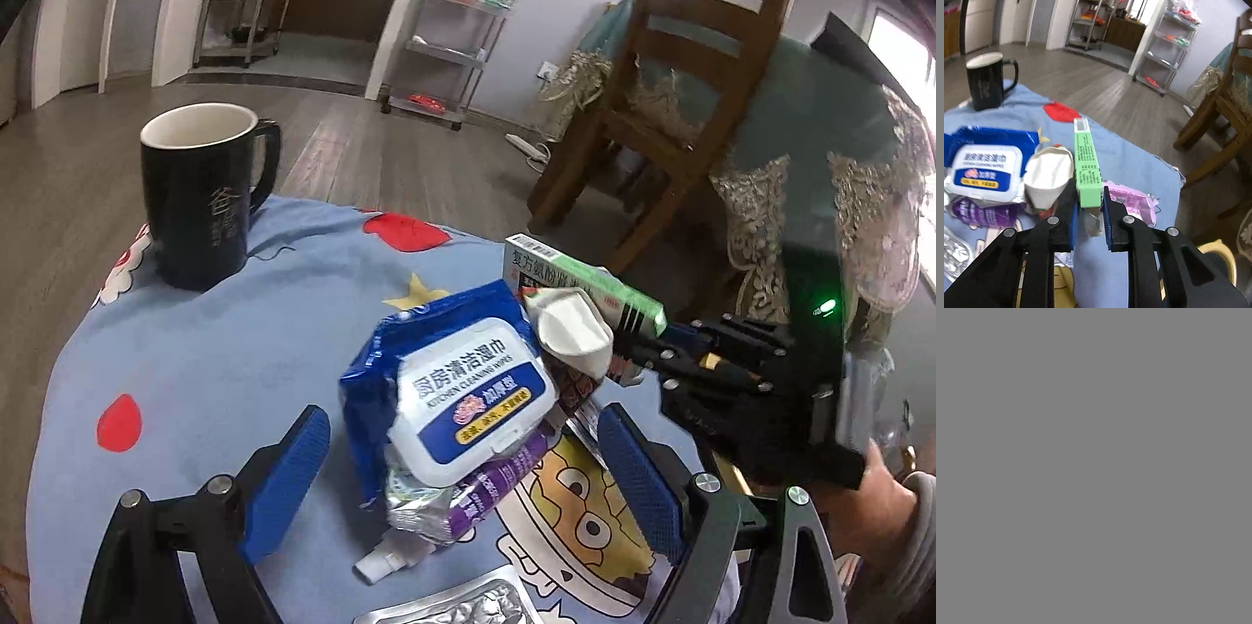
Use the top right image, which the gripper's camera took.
From this vantage point, how far off is the green box at (1086,166)?
(1) 309 mm
(2) 111 mm
(3) 185 mm
2
Is it the point at (1080,256) or the point at (1078,64) that's closer to the camera?
(1) the point at (1078,64)
(2) the point at (1080,256)
2
Is it the case that the point at (982,84) is closer to the camera than the point at (1002,113)?
(1) No
(2) Yes
2
How much distance separates the camera from the point at (1178,99)?
(1) 1297 mm
(2) 629 mm
(3) 305 mm
(4) 2676 mm
1
Not the pixel distance, the real one: how far is the green box at (1086,166) from the point at (1178,99)?
(1) 1015 mm
(2) 1582 mm
(3) 651 mm
(4) 2468 mm
2
